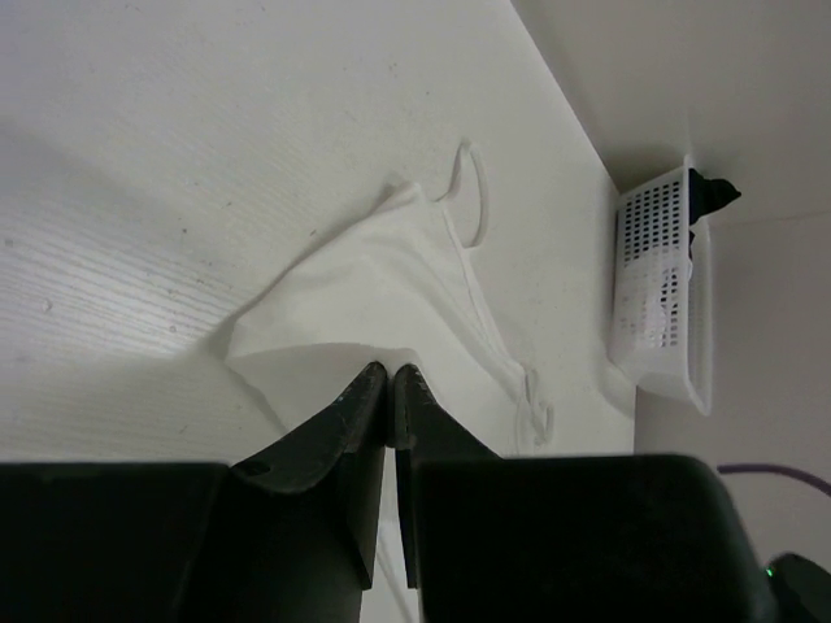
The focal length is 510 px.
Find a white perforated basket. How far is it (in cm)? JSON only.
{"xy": [662, 317], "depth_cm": 67.2}
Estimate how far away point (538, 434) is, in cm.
51.9
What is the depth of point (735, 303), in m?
0.849
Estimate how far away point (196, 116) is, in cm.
23.8
